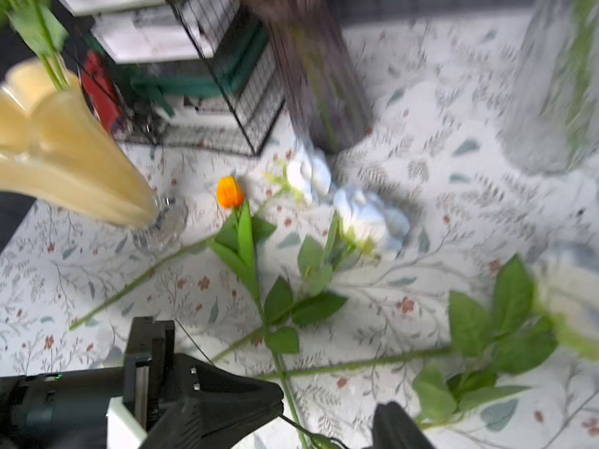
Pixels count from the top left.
Could a small rightward step, from the camera's view, help line the gripper up with the green stem @ <203, 243>? no
Seen from the camera, would moving rightward make the gripper's sideways miss of the green stem @ <203, 243> worse? yes
